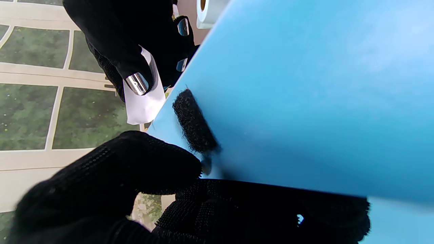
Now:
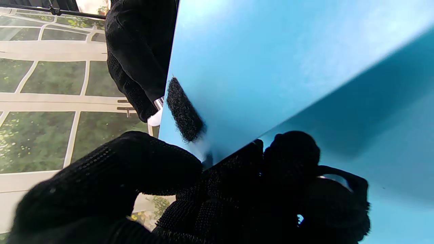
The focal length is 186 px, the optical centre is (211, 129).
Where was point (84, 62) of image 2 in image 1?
[67, 31]
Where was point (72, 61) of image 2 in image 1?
[54, 29]
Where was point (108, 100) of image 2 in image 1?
[95, 76]
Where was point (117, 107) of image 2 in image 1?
[104, 85]
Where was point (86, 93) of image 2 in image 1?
[70, 67]
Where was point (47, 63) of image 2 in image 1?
[24, 29]
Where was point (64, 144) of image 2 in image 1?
[45, 122]
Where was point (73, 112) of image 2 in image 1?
[55, 87]
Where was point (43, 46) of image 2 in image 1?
[20, 10]
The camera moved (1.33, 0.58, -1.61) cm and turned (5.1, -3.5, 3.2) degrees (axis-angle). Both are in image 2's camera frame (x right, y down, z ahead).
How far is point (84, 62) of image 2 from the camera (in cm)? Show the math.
Same point in image 1: (67, 31)
Lens distortion: small
Corrected for the turn = (67, 31) rotated by (-5.1, 3.5, -3.2) degrees = (85, 62)
Shift in x = 85 - 84 = 1 px, too small to triangulate
Depth by eye: about 72.0 cm
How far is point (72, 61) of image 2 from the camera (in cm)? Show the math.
Same point in image 1: (54, 29)
Lens distortion: small
Corrected for the turn = (54, 29) rotated by (-5.1, 3.5, -3.2) degrees = (74, 61)
Shift in x = 74 - 72 = 2 px, too small to triangulate
Depth by eye: about 70.2 cm
